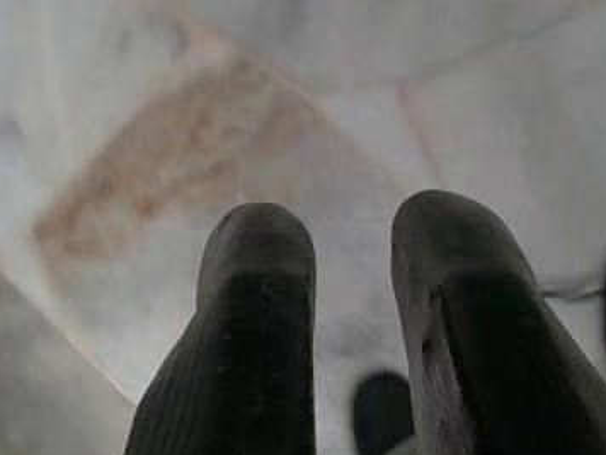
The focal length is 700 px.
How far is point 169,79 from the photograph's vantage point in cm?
64.5

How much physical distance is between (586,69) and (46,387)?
0.59m

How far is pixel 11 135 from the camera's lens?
64.8 cm

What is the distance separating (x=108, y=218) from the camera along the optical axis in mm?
647

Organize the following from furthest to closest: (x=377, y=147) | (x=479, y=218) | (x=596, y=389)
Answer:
(x=377, y=147) > (x=479, y=218) > (x=596, y=389)

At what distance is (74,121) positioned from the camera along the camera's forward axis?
0.65 metres

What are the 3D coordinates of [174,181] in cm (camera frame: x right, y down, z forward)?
(-12.0, -4.3, 64.5)

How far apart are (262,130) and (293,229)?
1.818ft

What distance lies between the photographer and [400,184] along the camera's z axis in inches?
25.35

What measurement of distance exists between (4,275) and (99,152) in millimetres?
145

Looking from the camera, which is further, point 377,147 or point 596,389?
point 377,147

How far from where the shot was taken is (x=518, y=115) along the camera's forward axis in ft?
2.12

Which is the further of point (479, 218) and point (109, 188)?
point (109, 188)

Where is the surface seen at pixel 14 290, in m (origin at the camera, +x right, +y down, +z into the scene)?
(-0.270, 0.059, 0.648)

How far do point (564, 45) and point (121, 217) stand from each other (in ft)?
1.47

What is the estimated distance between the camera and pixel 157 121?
2.116ft

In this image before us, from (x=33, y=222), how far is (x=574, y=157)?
1.681ft

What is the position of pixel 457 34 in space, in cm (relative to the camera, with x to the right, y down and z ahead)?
(14.5, -18.2, 64.4)

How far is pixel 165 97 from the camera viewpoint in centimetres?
64.5

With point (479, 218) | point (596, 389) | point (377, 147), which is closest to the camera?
point (596, 389)

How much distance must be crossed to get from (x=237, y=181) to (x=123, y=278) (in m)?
0.14

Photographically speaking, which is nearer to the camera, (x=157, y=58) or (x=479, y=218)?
(x=479, y=218)

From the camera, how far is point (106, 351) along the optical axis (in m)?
0.65
